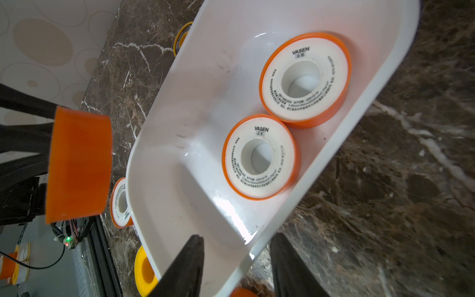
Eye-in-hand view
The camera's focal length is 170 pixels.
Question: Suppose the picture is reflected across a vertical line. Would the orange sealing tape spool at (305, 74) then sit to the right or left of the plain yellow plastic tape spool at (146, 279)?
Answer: Left.

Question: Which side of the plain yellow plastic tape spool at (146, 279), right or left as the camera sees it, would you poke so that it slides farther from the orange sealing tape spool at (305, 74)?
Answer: Right.

